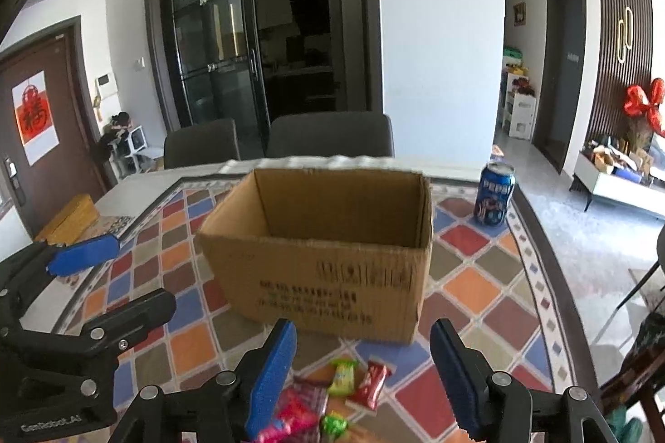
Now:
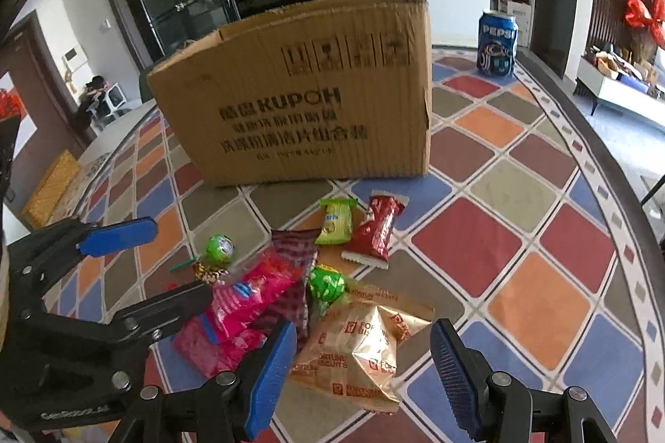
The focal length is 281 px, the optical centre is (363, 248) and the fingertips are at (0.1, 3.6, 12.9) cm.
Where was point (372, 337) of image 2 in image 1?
out of view
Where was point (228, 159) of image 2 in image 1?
[261, 308]
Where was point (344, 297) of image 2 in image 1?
[345, 434]
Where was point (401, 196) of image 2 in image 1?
[391, 363]
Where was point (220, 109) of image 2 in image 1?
[260, 280]
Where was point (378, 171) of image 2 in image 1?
[377, 338]
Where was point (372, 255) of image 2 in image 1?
[366, 406]
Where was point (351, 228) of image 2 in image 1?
[353, 384]
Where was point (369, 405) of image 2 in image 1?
out of view
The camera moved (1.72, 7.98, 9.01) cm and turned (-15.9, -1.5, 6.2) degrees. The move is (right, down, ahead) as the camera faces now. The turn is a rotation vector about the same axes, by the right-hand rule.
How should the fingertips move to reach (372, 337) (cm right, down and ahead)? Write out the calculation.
In image 1: out of view, so can't triangulate
Depth ≈ 13.3 cm
Right of the camera ≈ 0.4 cm
Down from the camera ≈ 4.4 cm
From the fingertips = (right, down, depth) - fingertips = (0.4, 4.4, 13.3) - (0.1, 3.6, 12.9) = (0.3, 0.8, 0.4) cm
Between the fingers? yes
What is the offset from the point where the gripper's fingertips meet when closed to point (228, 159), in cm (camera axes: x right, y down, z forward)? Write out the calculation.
In image 1: (261, 308)
Lens distortion: too large to triangulate
Depth ≈ 23.4 cm
Right of the camera ≈ -12.7 cm
Down from the camera ≈ -8.4 cm
From the fingertips = (right, down, depth) - fingertips = (-12.7, -8.4, 23.4) - (0.1, 3.6, 12.9) = (-12.8, -12.0, 10.5) cm
Between the fingers? no
